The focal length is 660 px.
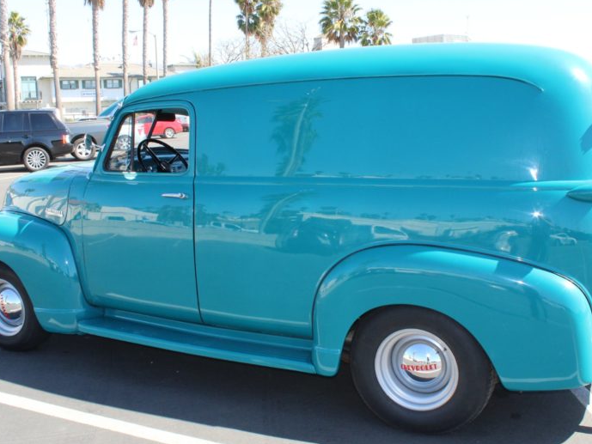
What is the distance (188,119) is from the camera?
4540 mm

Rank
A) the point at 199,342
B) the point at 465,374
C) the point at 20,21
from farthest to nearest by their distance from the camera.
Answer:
the point at 20,21, the point at 199,342, the point at 465,374

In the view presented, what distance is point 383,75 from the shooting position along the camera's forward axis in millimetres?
3840

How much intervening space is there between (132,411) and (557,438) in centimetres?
257

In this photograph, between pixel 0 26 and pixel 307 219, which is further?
pixel 0 26

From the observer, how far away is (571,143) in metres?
3.39

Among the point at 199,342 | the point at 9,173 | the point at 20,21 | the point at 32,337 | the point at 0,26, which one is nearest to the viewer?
the point at 199,342

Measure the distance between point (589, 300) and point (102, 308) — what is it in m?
3.37

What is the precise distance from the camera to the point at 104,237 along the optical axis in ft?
15.5

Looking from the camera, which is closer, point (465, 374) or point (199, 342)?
point (465, 374)

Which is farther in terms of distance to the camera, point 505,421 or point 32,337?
point 32,337

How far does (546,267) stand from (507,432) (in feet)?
3.56

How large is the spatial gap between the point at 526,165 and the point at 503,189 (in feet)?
0.55

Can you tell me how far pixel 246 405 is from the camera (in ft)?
14.1

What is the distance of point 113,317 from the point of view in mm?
4942

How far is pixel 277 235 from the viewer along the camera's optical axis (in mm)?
4011

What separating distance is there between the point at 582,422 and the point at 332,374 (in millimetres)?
1523

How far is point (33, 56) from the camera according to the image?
7055cm

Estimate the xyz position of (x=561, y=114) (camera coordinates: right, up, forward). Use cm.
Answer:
(138, 56, 342)

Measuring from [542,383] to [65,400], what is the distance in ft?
9.81

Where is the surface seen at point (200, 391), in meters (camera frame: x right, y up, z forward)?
(-0.65, -1.16, 4.55)

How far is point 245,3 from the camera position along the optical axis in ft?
154

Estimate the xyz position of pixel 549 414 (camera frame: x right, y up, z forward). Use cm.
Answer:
(156, -118, 405)
